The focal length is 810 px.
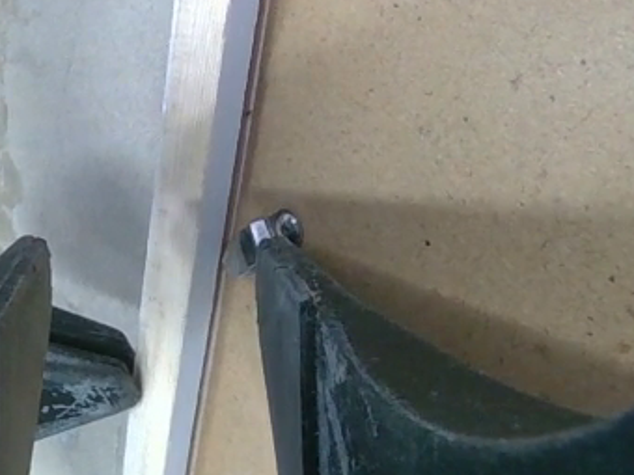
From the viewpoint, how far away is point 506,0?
0.112 metres

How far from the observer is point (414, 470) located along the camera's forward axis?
0.208ft

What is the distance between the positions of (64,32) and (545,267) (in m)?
0.149

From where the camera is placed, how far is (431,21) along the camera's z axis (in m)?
0.120

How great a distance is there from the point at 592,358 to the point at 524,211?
21 mm

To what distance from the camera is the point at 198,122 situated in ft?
0.483

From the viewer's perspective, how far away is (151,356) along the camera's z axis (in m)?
0.176

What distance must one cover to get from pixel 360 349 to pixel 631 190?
3.9 centimetres

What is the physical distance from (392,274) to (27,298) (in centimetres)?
5.8

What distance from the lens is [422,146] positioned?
0.126 meters

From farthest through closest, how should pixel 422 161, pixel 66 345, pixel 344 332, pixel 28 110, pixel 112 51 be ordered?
pixel 28 110 → pixel 112 51 → pixel 66 345 → pixel 422 161 → pixel 344 332

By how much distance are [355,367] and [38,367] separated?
6.3 cm

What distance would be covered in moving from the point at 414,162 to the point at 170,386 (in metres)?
0.078

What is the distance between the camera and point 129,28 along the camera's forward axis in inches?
7.47

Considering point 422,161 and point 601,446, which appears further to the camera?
point 422,161

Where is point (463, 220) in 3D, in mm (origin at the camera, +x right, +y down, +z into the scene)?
(20, -3, 124)

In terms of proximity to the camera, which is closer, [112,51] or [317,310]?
[317,310]

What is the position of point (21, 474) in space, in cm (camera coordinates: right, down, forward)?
(-4.4, 3.5, 11.6)

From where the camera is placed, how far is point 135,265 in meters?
0.210

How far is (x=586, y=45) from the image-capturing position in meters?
0.106

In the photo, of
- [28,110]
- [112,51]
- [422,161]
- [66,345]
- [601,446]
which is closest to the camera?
[601,446]

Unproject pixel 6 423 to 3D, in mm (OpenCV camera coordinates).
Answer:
(-41, 25, 103)

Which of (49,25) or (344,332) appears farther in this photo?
(49,25)
